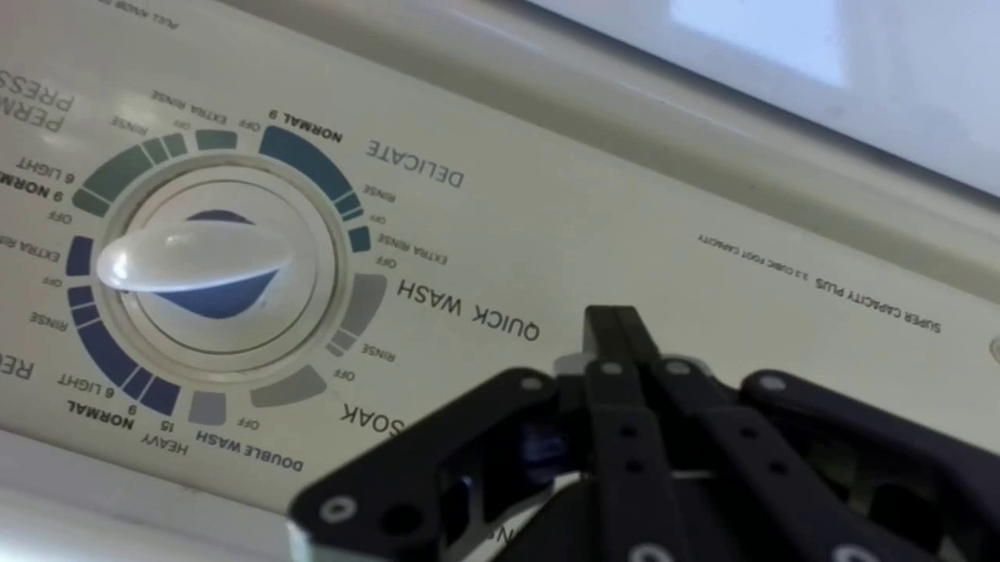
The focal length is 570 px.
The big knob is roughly 0.7 inches across.
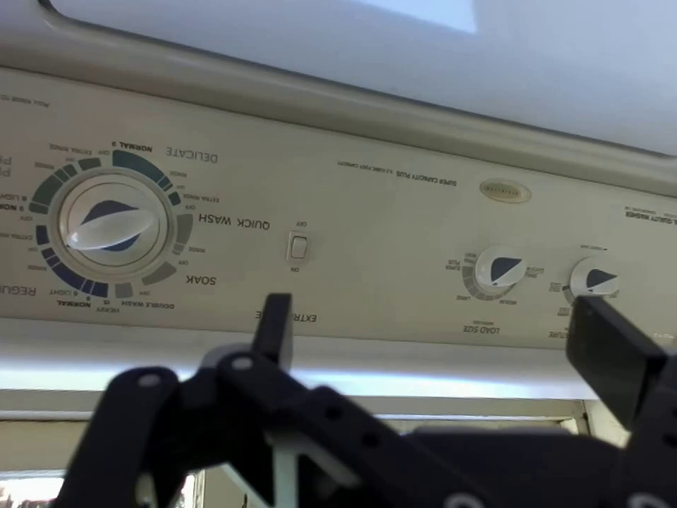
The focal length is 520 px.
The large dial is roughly 3.5 inches across.
